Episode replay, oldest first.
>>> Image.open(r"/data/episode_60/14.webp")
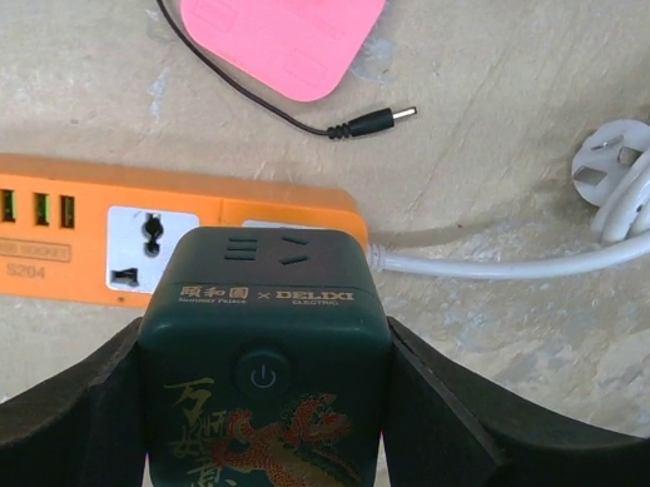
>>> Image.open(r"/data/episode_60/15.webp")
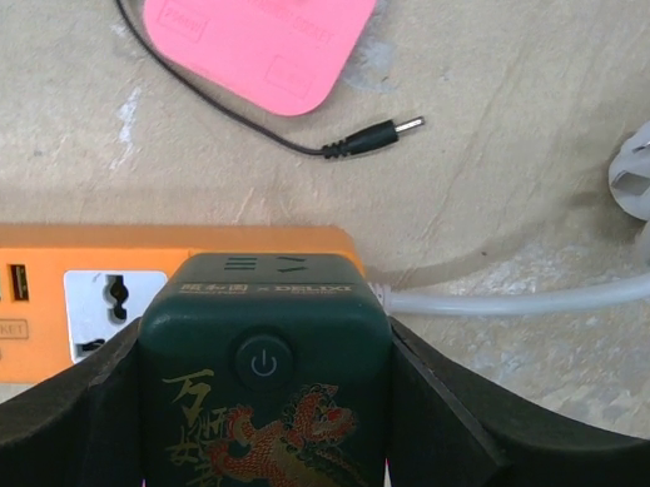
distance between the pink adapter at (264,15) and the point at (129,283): 9 cm
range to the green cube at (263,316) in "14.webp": 12 cm
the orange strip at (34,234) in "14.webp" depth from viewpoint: 19 cm
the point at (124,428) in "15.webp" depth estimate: 12 cm
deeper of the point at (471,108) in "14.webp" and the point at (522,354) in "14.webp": The point at (522,354) in "14.webp"
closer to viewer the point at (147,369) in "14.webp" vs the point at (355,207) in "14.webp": The point at (147,369) in "14.webp"
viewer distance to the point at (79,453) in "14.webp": 9 cm
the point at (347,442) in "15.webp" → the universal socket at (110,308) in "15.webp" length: 9 cm
